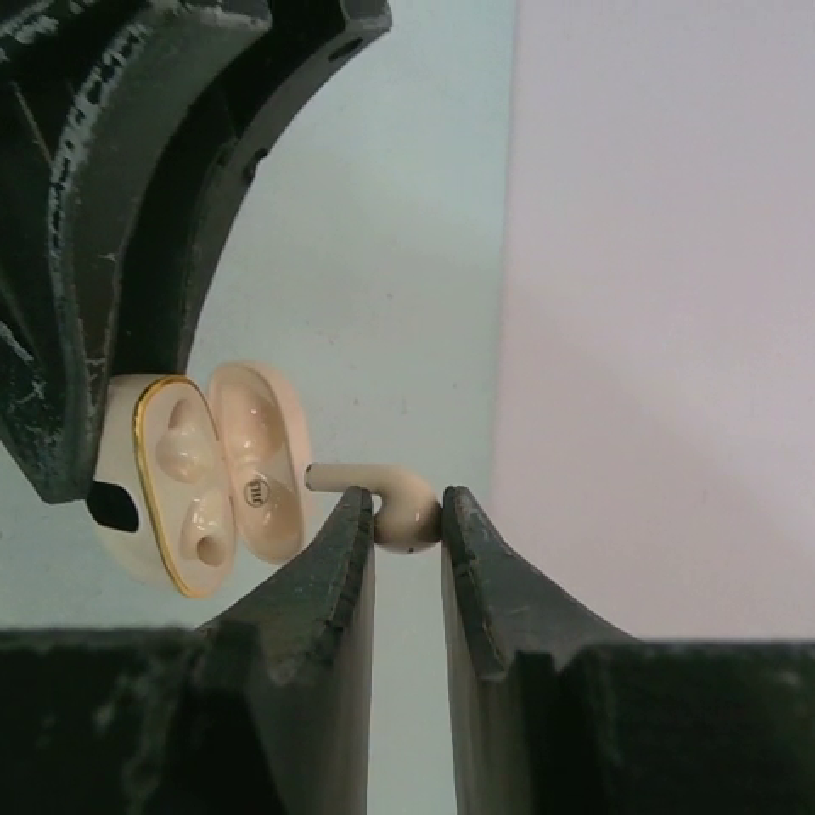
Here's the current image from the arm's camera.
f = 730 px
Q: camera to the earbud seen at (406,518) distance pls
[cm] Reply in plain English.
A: Relative to the camera, the earbud seen at (406,518) sits at a depth of 14 cm.
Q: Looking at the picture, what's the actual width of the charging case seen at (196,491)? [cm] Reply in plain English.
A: Measured across, the charging case seen at (196,491) comes to 5 cm.
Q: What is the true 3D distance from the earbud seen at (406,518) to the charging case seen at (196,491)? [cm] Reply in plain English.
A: Going straight from the earbud seen at (406,518) to the charging case seen at (196,491) covers 6 cm.
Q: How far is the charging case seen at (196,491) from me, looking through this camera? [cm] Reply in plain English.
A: The distance between the camera and the charging case seen at (196,491) comes out to 17 cm.
